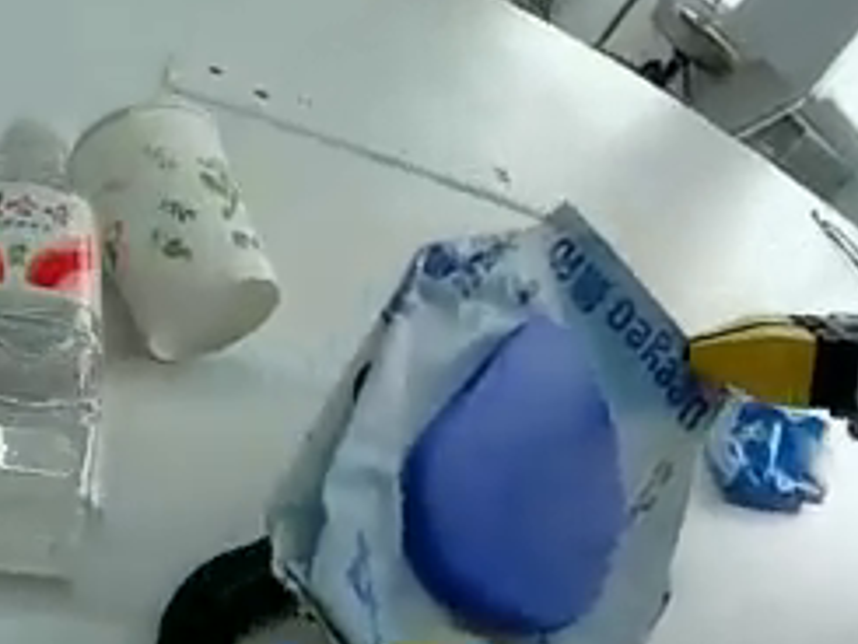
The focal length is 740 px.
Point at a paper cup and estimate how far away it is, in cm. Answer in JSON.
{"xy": [187, 260], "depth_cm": 24.5}
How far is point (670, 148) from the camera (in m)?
0.912
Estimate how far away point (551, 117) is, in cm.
72.1
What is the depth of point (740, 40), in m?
2.738
